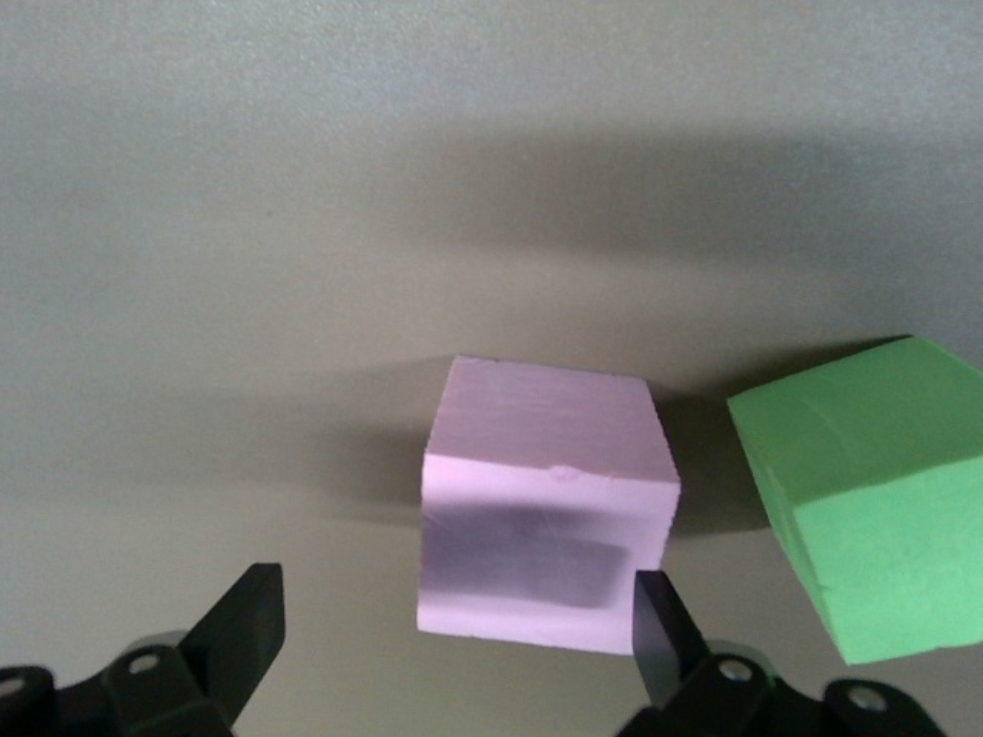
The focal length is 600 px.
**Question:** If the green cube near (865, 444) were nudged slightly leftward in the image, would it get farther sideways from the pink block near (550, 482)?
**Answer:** No.

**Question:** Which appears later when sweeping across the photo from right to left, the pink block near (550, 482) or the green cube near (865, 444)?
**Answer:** The pink block.

